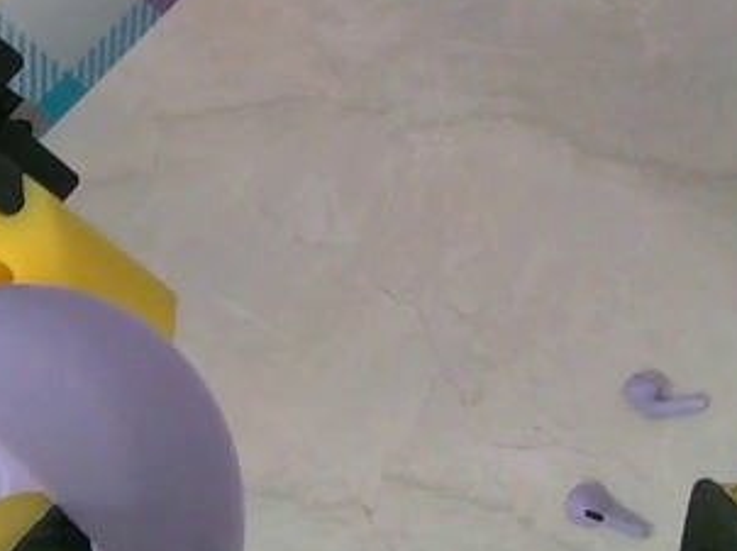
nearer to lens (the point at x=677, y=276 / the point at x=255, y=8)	The point at x=677, y=276.
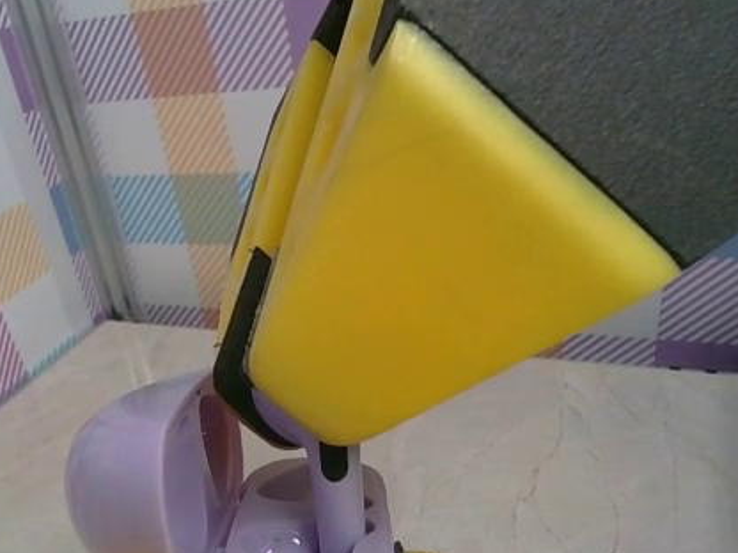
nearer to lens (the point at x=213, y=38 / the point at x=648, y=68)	The point at x=648, y=68.
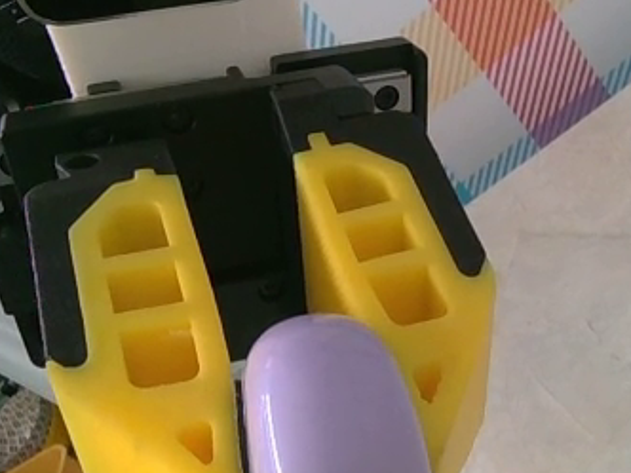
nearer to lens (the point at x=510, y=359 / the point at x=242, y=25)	The point at x=242, y=25.
